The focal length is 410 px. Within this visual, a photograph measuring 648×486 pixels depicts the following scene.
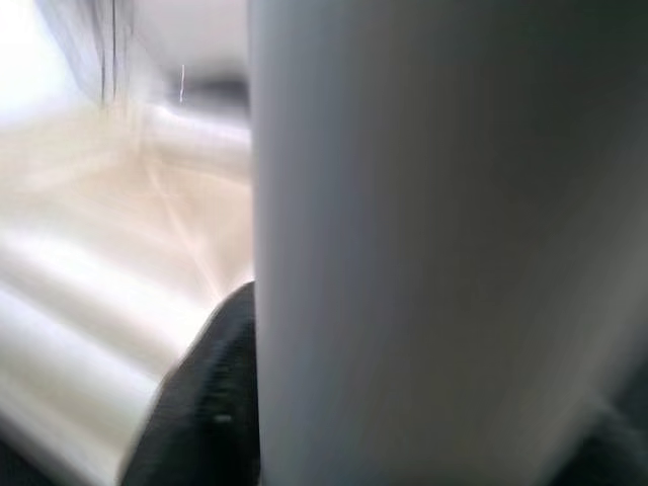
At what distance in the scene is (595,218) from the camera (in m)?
0.047

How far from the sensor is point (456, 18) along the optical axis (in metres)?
0.037

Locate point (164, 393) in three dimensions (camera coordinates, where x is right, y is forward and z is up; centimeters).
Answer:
(-2.4, 6.2, -2.4)

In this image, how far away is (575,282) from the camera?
0.165 ft

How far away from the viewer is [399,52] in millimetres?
40

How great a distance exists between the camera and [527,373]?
55mm

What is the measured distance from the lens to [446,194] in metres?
0.044

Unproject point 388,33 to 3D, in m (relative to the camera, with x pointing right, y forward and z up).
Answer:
(0.006, 0.040, 0.020)

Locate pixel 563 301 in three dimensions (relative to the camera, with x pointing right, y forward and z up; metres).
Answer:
(0.030, 0.051, -0.008)

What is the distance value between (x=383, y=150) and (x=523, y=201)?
16 millimetres

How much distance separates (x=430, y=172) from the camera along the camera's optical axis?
0.142ft

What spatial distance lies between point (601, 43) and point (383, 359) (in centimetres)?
4.2

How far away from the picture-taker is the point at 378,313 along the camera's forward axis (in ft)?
0.167

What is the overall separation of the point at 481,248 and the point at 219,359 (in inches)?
1.66

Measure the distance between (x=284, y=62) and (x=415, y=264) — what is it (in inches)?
1.09

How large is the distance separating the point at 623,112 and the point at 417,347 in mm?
34

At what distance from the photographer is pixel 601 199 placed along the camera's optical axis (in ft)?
0.150
